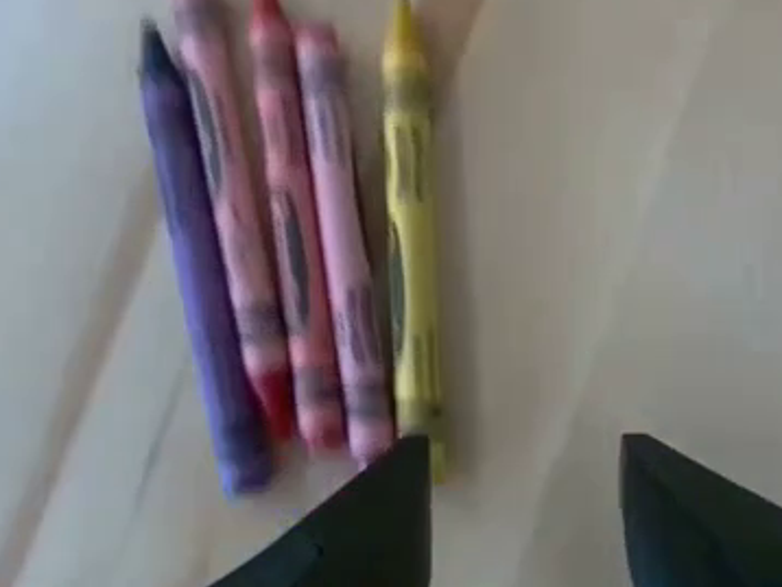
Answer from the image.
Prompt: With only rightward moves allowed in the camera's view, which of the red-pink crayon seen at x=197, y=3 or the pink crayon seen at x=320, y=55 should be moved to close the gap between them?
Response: The red-pink crayon

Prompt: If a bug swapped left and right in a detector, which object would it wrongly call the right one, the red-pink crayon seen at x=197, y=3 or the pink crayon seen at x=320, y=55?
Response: The red-pink crayon

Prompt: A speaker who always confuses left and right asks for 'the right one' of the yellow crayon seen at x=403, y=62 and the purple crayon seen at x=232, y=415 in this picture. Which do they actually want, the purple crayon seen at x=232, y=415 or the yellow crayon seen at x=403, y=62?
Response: The purple crayon

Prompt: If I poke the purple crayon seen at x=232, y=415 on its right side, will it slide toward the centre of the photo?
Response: No

